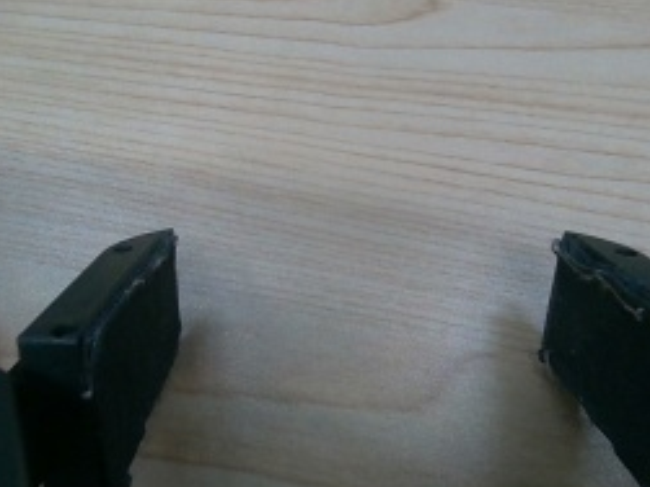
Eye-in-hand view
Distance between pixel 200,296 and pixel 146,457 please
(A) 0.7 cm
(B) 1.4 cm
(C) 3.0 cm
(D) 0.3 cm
(C)
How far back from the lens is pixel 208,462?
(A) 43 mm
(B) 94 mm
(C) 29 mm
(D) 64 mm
(B)
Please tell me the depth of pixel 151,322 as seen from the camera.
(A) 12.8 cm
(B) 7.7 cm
(B)
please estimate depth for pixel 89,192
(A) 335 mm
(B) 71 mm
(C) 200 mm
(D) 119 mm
(D)
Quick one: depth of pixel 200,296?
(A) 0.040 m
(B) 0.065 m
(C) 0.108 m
(C)
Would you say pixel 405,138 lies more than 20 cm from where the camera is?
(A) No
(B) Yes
(A)
